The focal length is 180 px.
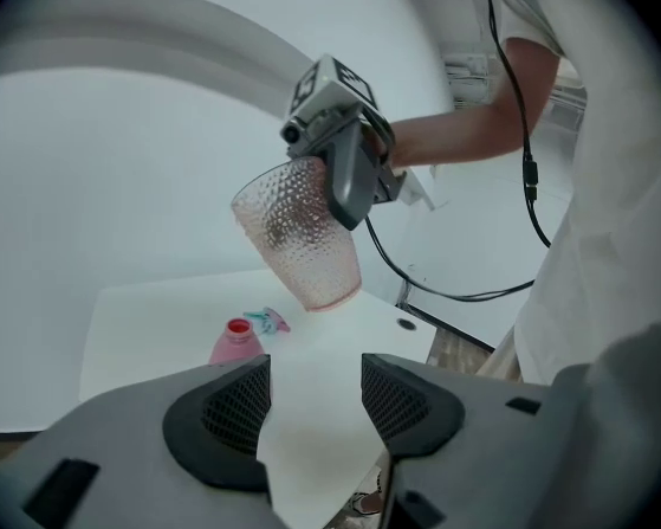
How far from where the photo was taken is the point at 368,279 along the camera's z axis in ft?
5.45

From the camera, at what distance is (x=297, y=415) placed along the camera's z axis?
0.683 ft

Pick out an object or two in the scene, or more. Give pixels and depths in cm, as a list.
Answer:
- small pink bottle-shaped container (233, 341): 14.3 cm

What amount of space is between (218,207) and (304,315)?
443 mm

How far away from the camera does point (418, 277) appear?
8.182 ft

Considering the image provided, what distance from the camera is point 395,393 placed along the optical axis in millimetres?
67

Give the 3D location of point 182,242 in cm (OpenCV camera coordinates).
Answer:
(-45.9, -7.3, 45.1)

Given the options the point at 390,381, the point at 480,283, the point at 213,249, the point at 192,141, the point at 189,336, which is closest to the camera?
the point at 390,381

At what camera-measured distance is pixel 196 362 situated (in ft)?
0.76

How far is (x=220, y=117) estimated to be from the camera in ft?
1.31

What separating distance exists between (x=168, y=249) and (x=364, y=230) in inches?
45.90

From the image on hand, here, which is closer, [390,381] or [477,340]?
[390,381]

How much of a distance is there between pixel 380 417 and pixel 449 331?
3.00 metres

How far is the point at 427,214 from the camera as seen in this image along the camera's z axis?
2376mm

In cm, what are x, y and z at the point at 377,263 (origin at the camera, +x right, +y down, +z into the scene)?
(45.5, -1.2, 169.1)

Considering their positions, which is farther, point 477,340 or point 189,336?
point 477,340

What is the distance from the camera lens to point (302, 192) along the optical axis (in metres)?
0.10

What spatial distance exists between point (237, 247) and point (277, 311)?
325mm
